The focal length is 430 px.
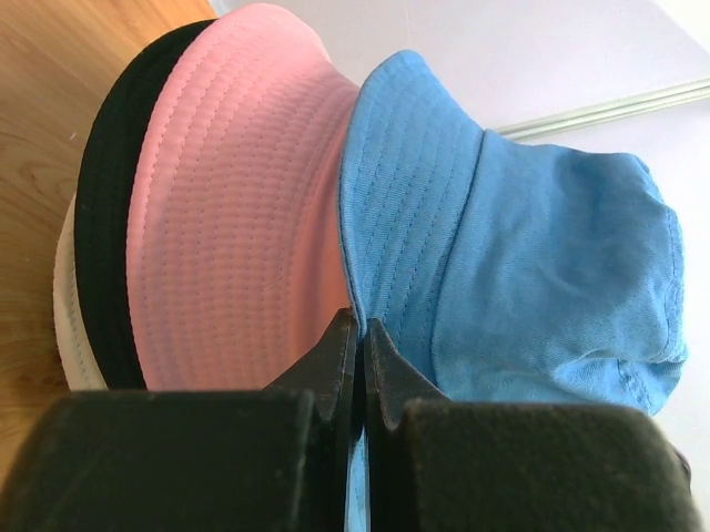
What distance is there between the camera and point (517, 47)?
2.351 feet

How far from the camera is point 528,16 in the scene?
655mm

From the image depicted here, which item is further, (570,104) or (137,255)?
(570,104)

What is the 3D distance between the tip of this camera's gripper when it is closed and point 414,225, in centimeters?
3.9

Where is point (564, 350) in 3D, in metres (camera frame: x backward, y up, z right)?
(-0.142, -0.027, 0.067)

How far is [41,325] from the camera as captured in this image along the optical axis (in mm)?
204

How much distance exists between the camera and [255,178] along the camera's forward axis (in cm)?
15.3

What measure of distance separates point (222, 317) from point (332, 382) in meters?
0.073

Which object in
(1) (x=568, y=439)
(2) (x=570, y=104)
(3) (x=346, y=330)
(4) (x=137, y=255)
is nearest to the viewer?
(1) (x=568, y=439)

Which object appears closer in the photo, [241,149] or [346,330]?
[346,330]

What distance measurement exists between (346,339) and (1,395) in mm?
164

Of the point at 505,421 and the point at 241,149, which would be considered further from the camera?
the point at 241,149

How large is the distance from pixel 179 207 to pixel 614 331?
0.154m

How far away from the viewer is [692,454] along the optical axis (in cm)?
77.2

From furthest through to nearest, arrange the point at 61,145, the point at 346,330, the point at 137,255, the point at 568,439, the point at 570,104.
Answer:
the point at 570,104 → the point at 61,145 → the point at 137,255 → the point at 346,330 → the point at 568,439

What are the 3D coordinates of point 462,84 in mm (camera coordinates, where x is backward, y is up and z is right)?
(-791, 340, 184)

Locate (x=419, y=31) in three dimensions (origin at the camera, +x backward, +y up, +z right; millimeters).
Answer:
(-650, 361, 88)

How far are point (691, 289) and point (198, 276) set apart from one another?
3.239 feet

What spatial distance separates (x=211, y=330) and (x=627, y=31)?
877 millimetres

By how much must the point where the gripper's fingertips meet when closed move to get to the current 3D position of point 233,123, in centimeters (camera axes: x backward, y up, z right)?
(-0.9, 7.2, -4.6)

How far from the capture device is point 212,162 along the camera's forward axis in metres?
0.153

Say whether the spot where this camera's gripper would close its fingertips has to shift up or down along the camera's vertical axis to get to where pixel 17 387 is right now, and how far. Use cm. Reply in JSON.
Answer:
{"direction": "down", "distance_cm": 3.3}

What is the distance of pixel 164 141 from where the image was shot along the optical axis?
14.7 centimetres

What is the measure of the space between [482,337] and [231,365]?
0.085m

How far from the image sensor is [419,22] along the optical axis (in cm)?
63.3

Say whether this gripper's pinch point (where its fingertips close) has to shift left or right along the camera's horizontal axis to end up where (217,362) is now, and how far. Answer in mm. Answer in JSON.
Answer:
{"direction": "left", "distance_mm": 48}

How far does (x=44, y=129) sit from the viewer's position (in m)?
0.230
